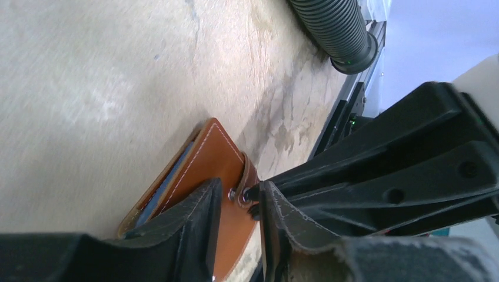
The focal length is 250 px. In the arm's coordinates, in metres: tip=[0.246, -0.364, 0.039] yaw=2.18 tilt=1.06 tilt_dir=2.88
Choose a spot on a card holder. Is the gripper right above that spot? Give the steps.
Card holder: pixel (208, 158)
Where the gripper would land: (218, 178)
Error right in the image: about -0.009 m
Error up in the image: about 0.016 m
Image right, in the arm's axes = (cos(yaw), sin(yaw)) = (cos(2.18), sin(2.18)) = (-0.572, 0.820)
Image up, in the arm's axes = (-sin(yaw), cos(yaw)) = (-0.820, -0.572)
Move = error right * image right + error up * image up = -0.009 * (-0.572, 0.820) + 0.016 * (-0.820, -0.572) = (-0.008, -0.017) m
New position = tip + move = (0.246, -0.364) + (-0.008, -0.017) = (0.238, -0.381) m
Distance to move = sqrt((-0.008)^2 + (-0.017)^2) = 0.019 m
Lined up (within 0.02 m)? 0.019 < 0.02, so yes
